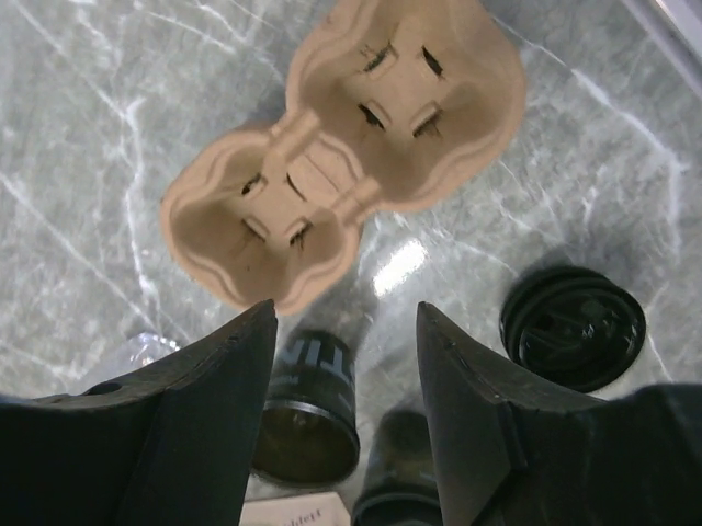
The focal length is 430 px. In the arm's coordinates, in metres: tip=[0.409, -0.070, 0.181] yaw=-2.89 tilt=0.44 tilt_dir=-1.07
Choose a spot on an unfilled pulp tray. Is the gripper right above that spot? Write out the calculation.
Unfilled pulp tray: at (340, 186)
Spot straight below the gripper: (372, 215)
Error right in the image ≈ -0.018 m
Error up in the image ≈ 0.016 m
Image right, in the arm's axes = (cos(yaw), sin(yaw)) = (cos(-2.89), sin(-2.89)) = (-0.969, -0.249)
Image up, in the arm's axes = (-sin(yaw), cos(yaw)) = (0.249, -0.969)
Move = error right × image right + error up × image up = -0.018 × (-0.969, -0.249) + 0.016 × (0.249, -0.969) = (0.021, -0.011) m
Goal = tip + move = (0.409, -0.070) + (0.021, -0.011) = (0.430, -0.081) m
Distance to move = √(0.021² + (-0.011)²) = 0.024 m
Lined up (within 0.02 m)? 0.024 ≥ 0.02, so no
